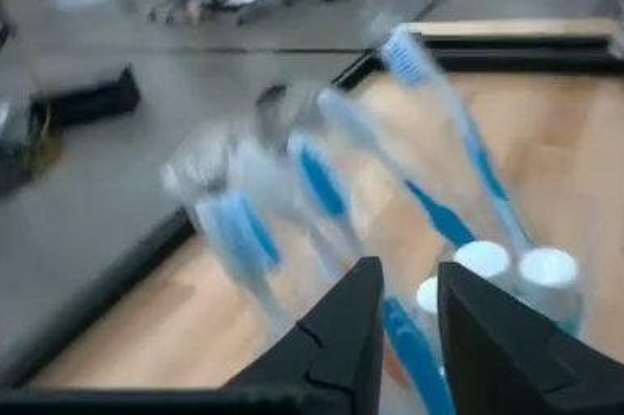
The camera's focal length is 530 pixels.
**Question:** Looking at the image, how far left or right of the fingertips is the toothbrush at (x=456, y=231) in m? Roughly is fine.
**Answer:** 0.06m to the right.

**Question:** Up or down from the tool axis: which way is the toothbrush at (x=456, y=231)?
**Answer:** Down.

